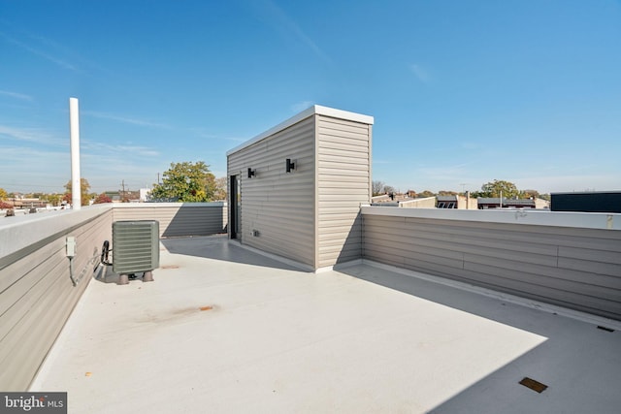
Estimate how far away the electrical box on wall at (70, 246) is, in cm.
249.2
